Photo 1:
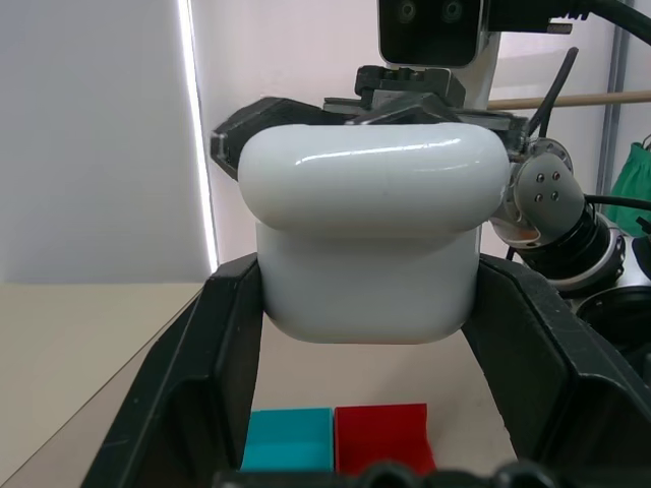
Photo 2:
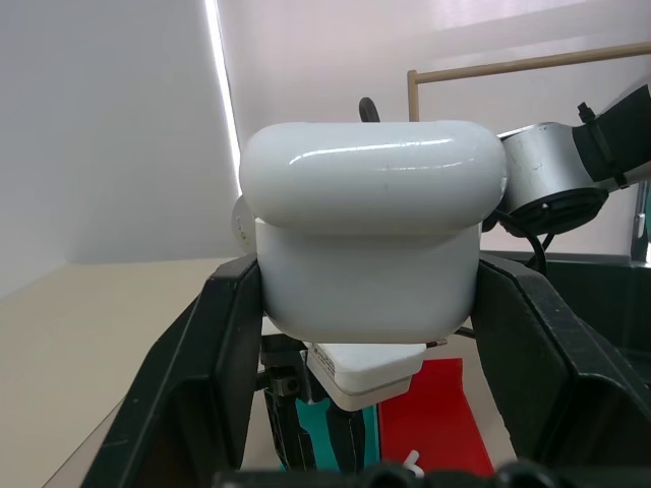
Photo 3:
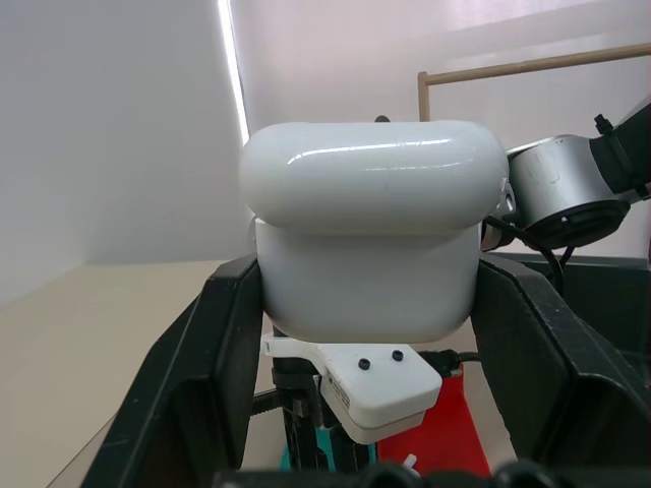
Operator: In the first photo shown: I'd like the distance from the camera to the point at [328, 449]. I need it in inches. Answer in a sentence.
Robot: The distance from the camera to the point at [328, 449] is 11.4 inches.
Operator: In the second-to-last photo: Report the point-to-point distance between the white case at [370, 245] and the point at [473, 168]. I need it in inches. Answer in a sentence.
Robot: The segment joining the white case at [370, 245] and the point at [473, 168] has a length of 1.0 inches.
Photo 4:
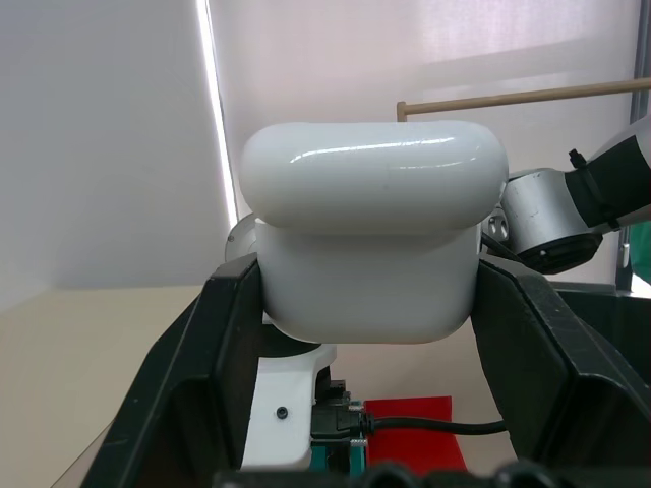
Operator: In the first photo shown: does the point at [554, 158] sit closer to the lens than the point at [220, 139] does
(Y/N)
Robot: N.
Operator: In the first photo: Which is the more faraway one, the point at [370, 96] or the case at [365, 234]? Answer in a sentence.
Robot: Comparing the case at [365, 234] and the point at [370, 96], the more distant object is the point at [370, 96].
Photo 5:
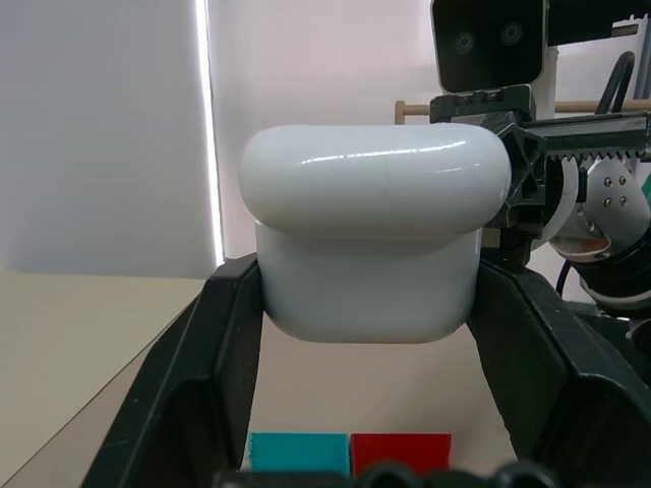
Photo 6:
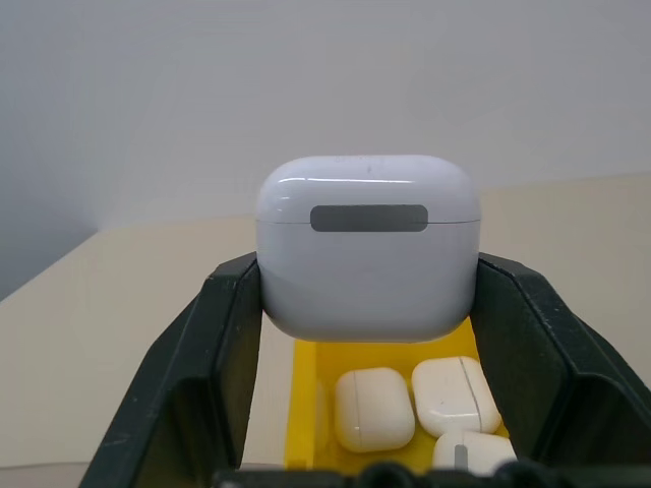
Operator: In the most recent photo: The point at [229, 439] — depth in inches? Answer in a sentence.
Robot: Relative to the camera, the point at [229, 439] sits at a depth of 2.6 inches.
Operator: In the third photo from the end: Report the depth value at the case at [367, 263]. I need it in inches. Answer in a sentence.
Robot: The camera's distance to the case at [367, 263] comes out to 3.5 inches.
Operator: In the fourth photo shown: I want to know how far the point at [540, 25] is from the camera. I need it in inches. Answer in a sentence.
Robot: The estimated depth of the point at [540, 25] from the camera is 33.7 inches.
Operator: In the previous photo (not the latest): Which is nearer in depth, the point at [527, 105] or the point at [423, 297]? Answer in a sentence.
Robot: Of the point at [527, 105] and the point at [423, 297], the lower depth value goes to the point at [423, 297].
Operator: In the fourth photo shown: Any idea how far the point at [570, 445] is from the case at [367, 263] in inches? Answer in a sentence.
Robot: The real-world distance between the point at [570, 445] and the case at [367, 263] is approximately 1.9 inches.
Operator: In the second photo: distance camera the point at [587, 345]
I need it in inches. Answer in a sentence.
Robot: From where the picture was taken, the point at [587, 345] is about 2.5 inches away.
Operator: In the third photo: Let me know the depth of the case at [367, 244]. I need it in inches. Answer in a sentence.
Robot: The case at [367, 244] has a depth from the camera of 3.4 inches.
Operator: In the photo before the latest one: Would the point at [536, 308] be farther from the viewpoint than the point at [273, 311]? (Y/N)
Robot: N.
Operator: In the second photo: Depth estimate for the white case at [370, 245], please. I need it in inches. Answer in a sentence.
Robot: The photo places the white case at [370, 245] at a depth of 3.4 inches.
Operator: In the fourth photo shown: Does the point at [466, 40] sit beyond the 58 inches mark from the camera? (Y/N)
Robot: N.
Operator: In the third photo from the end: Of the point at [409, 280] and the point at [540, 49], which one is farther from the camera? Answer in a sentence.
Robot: Of the point at [540, 49] and the point at [409, 280], the one farther from the camera is the point at [540, 49].
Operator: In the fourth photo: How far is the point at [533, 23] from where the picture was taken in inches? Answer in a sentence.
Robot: From where the picture was taken, the point at [533, 23] is about 33.8 inches away.
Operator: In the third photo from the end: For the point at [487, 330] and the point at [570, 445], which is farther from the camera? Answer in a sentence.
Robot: Ranking the point at [487, 330] and the point at [570, 445] by depth, the farther comes out as the point at [487, 330].
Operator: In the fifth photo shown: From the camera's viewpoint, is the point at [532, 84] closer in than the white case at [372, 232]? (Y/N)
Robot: N.
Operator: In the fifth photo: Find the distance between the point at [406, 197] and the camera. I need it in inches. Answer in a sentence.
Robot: The point at [406, 197] is at a depth of 2.8 inches.
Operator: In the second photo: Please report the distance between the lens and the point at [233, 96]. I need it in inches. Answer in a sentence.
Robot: From the lens, the point at [233, 96] is about 40.5 inches away.
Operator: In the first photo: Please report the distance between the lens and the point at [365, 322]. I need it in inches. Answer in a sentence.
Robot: The photo places the point at [365, 322] at a depth of 3.6 inches.
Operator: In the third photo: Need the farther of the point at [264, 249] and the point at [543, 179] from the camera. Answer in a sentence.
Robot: Of the pair the point at [264, 249] and the point at [543, 179], the one farther out is the point at [543, 179].
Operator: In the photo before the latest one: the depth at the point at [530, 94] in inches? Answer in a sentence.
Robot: The photo places the point at [530, 94] at a depth of 5.5 inches.
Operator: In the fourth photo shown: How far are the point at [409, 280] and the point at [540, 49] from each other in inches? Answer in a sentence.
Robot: The distance separating the point at [409, 280] and the point at [540, 49] is roughly 39.3 inches.
